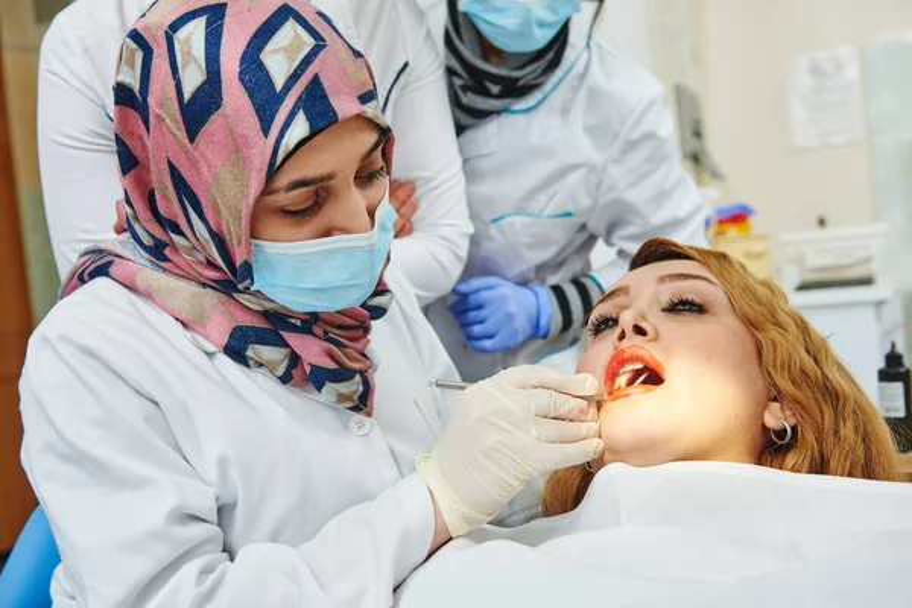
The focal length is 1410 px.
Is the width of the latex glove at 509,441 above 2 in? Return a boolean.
True
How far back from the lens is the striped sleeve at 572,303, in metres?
Approximately 1.657 m.
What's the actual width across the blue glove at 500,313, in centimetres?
Approximately 8.5 cm.
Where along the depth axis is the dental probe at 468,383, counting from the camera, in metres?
Approximately 1.309 m.
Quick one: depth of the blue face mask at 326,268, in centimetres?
Approximately 121.1 cm.
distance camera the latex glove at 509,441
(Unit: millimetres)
Approximately 1198 mm.
